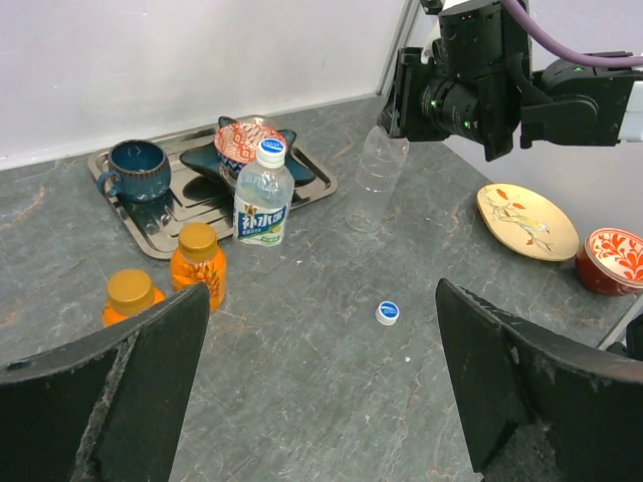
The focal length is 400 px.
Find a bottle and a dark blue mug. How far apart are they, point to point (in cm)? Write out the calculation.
Bottle: at (383, 158), depth ≈ 54.2 cm
Dark blue mug: at (139, 173), depth ≈ 54.3 cm
Gap across the image ≈ 33.9 cm
Depth gap = 54.3 − 54.2 = 0.1 cm
Straight-line distance = √(gap across the image² + depth gap²) = √(33.9² + 0.1²) = 33.9 cm
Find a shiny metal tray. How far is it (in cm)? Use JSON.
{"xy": [195, 198], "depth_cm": 62.1}
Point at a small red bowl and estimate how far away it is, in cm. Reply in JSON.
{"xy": [610, 255], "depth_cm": 68.1}
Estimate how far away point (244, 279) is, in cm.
54.0
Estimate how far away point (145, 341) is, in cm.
9.7
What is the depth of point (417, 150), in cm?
86.0
